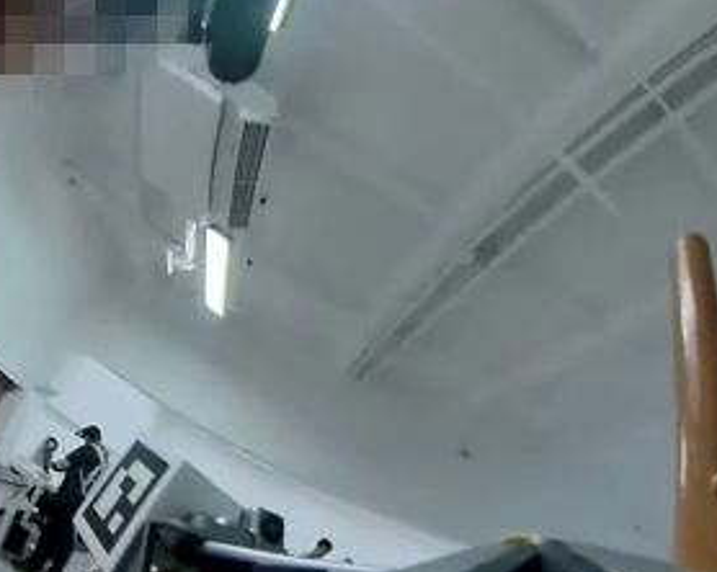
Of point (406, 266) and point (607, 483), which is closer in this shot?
point (406, 266)

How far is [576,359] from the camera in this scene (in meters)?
2.946

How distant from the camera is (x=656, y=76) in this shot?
4.249 ft

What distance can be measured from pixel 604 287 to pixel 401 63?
1.984 metres

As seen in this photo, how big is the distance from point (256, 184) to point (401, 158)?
87.9cm

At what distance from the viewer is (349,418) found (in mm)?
4839

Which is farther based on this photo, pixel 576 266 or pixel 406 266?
pixel 406 266

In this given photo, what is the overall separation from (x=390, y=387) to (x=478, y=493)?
70.47 inches

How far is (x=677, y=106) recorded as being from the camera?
132.1 cm

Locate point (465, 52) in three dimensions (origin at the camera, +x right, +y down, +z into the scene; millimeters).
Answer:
(452, -1224, 1890)

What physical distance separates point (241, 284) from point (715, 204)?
4.507 m

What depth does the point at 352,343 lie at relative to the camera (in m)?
4.283

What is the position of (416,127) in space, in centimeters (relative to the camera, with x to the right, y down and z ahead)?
(29.4, -95.0, 233.6)

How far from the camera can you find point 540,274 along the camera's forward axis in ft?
8.659

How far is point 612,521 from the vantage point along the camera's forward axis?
420.0 centimetres

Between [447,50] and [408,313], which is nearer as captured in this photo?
[447,50]

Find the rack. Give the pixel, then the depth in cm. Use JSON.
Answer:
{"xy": [700, 431], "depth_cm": 13.2}

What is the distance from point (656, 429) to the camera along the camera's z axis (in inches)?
120.12
